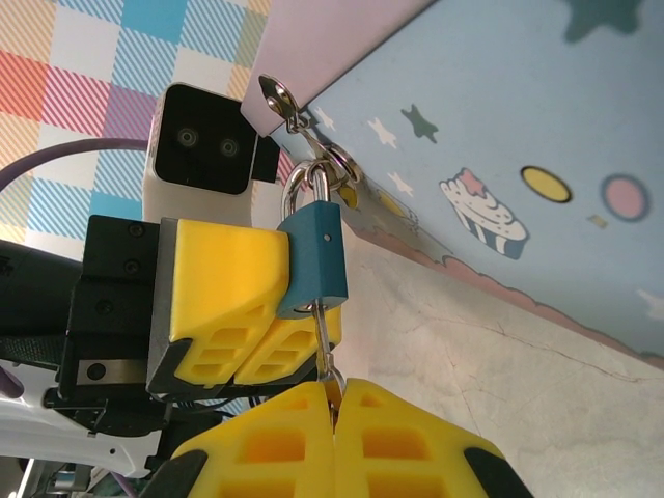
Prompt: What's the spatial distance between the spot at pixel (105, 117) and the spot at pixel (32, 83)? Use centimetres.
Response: around 10.7 centimetres

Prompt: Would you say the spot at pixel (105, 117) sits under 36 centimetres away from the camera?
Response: no

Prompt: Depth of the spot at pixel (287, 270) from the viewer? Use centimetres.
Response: around 10.2 centimetres

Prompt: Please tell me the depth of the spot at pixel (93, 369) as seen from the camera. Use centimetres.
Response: around 14.9 centimetres

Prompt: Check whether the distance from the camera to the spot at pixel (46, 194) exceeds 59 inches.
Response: no

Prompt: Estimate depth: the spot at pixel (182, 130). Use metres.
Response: around 0.170 metres

